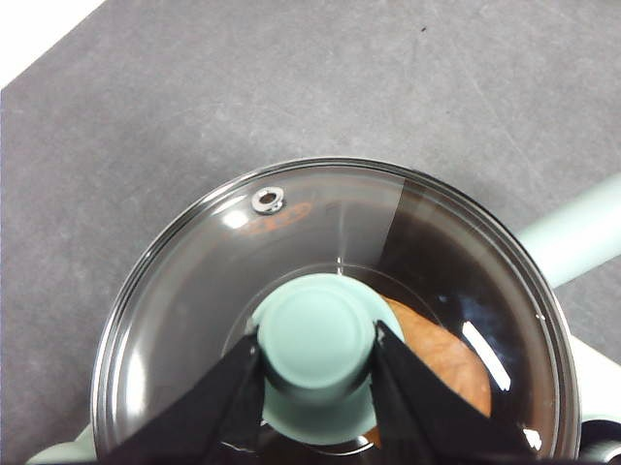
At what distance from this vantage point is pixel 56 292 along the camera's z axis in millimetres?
325

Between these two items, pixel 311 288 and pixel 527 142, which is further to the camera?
pixel 527 142

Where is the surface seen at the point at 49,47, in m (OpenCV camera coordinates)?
(-0.258, -0.178, 0.424)

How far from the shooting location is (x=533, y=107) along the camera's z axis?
347mm

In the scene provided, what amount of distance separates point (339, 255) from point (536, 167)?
0.714 ft

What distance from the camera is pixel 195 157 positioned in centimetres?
35.9

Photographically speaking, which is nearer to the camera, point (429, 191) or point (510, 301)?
point (510, 301)

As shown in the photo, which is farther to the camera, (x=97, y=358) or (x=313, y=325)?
(x=97, y=358)

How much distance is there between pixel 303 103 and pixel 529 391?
0.946 feet

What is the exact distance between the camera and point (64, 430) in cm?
28.7

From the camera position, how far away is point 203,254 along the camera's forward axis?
6.75 inches

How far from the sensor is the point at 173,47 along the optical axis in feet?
1.34

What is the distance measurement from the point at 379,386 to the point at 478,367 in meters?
0.07

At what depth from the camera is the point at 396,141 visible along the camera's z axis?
1.138 ft

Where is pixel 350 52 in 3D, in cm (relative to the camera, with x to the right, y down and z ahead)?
(2.9, -15.7, 38.5)

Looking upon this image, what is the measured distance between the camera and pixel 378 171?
0.18m

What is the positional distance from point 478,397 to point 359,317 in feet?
0.21

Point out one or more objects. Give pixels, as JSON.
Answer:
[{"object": "glass lid", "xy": [290, 233]}]
